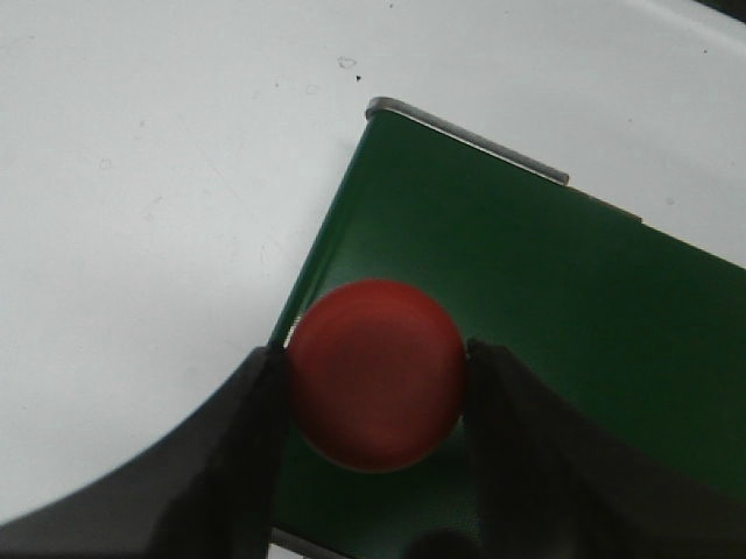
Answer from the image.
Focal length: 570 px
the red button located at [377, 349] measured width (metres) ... 0.037
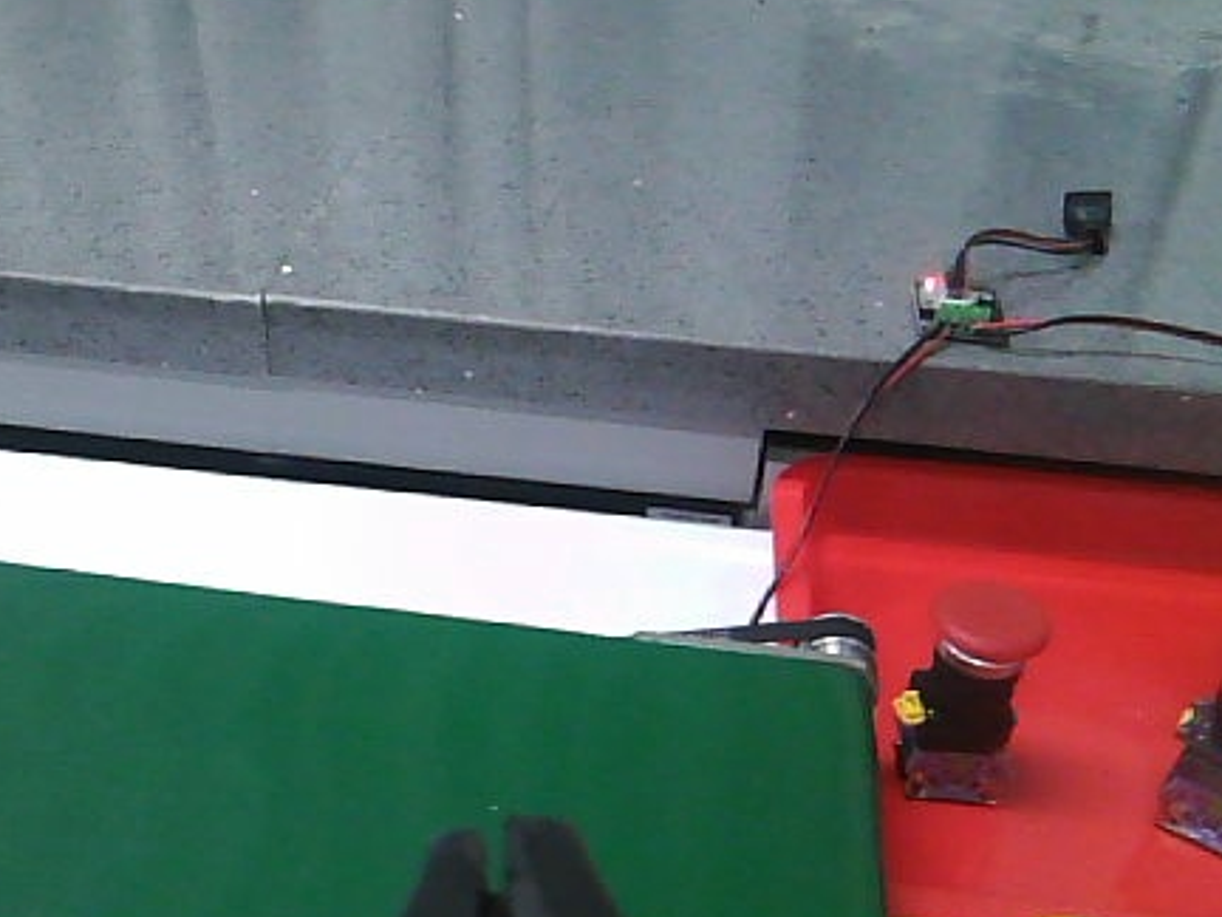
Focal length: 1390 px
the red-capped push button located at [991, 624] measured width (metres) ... 0.035
